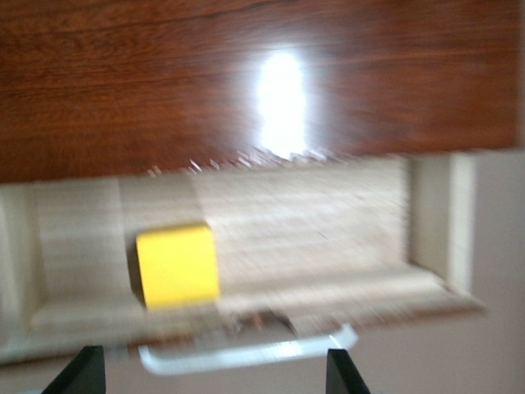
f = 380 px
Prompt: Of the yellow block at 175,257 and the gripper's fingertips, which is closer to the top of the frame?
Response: The yellow block at 175,257 is closer to the top edge than the gripper's fingertips.

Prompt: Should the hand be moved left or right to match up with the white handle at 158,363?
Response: left

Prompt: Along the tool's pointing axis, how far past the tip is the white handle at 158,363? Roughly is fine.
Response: The white handle at 158,363 is 115 mm ahead.

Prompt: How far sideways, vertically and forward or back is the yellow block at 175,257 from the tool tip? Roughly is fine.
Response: You'd move 37 mm left, 21 mm up and 110 mm forward.

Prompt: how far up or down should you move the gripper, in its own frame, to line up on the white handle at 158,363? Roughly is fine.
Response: I'd say 62 mm down.

